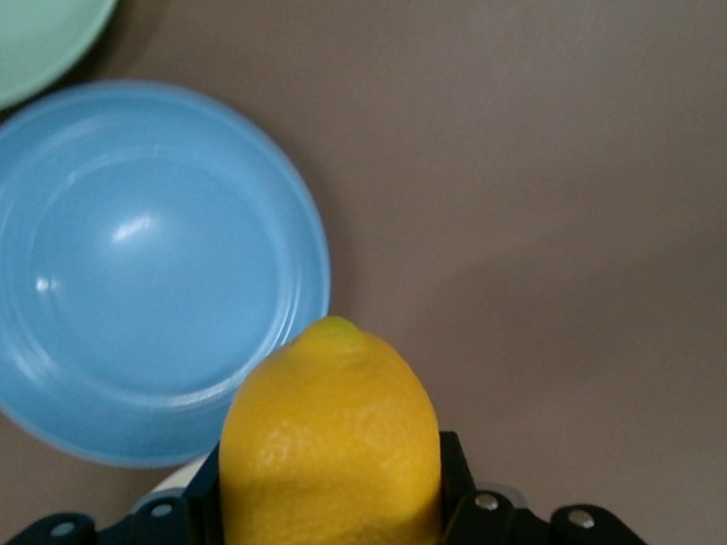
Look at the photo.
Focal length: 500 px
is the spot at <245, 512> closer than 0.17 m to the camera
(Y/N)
Y
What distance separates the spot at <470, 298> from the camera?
28.6 cm, roughly.
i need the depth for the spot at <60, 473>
Around 29.4 cm.
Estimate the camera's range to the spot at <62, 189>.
It's about 25.7 cm away.
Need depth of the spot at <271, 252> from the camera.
Somewhere near 26.8 cm.
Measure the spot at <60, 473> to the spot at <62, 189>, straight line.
Best guess: 16.7 cm.
